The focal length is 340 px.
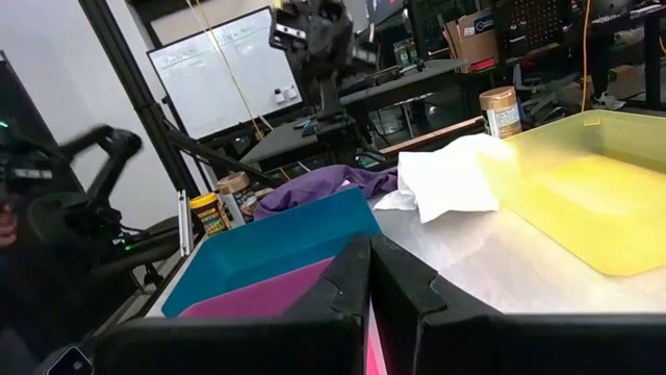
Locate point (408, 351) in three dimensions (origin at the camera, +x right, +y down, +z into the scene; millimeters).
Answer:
(13, 32, 66)

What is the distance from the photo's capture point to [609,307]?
0.271 meters

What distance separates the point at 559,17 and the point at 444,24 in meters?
0.767

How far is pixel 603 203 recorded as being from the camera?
0.394 m

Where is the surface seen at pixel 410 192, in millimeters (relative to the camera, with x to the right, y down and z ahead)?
(106, 5, 514)

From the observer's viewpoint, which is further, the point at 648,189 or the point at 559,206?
the point at 648,189

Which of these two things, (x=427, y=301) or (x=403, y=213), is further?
(x=403, y=213)

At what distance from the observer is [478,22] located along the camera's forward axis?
2.431 metres

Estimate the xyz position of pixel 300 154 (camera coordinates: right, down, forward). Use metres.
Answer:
(-0.129, -0.110, 1.100)

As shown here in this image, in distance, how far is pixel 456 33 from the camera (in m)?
2.499

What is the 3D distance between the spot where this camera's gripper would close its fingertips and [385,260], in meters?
0.026

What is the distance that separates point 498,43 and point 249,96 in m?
2.225

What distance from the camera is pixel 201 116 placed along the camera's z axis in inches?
129.04

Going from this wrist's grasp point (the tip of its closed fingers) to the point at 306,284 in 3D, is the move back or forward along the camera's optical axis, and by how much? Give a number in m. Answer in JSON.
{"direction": "forward", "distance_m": 0.243}

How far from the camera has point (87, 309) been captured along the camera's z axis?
1737 millimetres

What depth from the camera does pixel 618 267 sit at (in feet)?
0.959

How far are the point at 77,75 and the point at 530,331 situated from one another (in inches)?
120.04

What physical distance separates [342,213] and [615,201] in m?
0.347

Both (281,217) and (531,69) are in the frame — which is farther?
(531,69)

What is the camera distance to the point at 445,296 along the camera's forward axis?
0.214 feet

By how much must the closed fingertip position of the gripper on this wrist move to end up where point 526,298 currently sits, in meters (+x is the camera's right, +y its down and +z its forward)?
(0.159, 0.081, 0.199)

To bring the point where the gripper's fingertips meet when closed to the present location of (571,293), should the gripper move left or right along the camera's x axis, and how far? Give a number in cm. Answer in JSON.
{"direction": "right", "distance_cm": 19.3}

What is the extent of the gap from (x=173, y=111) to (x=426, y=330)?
12.015 feet

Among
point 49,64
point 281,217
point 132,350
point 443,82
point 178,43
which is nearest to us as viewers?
point 132,350

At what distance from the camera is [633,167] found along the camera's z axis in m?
0.442

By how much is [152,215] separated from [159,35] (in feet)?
5.855

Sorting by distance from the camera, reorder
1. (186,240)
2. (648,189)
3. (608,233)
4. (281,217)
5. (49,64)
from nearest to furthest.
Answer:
(608,233), (648,189), (281,217), (186,240), (49,64)
